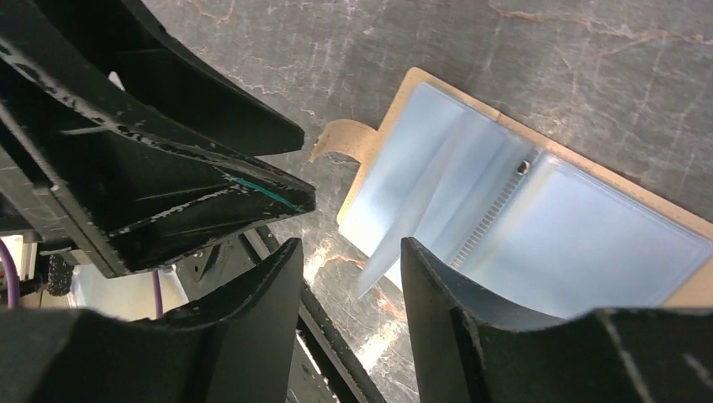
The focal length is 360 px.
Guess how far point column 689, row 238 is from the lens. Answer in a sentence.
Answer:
Point column 689, row 238 sits 12.2 cm from the camera.
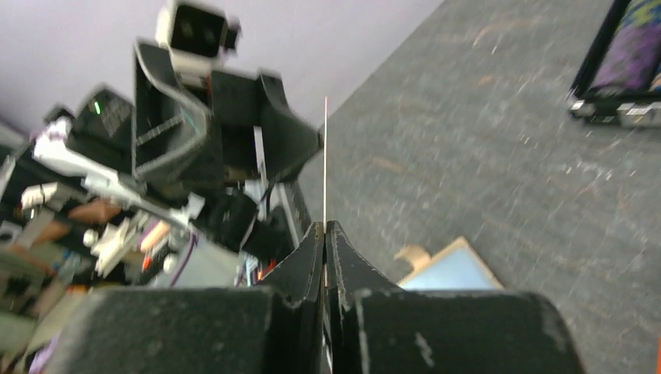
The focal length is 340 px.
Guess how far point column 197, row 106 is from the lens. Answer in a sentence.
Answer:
Point column 197, row 106 sits 17.4 cm from the camera.
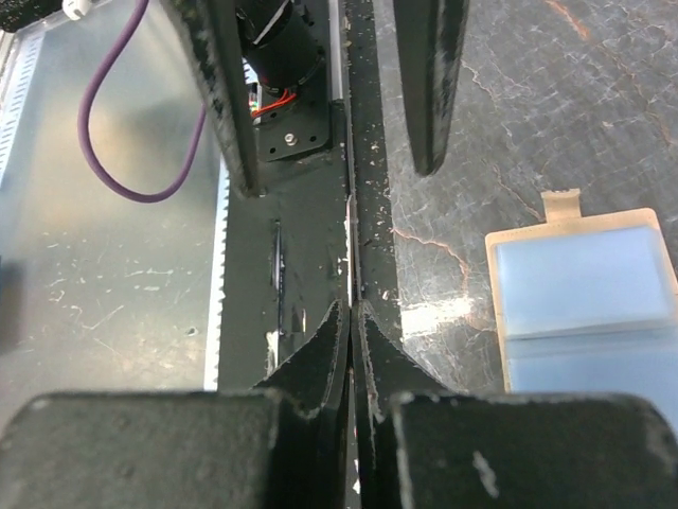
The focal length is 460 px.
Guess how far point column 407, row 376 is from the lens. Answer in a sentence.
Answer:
Point column 407, row 376 sits 8.2 cm from the camera.
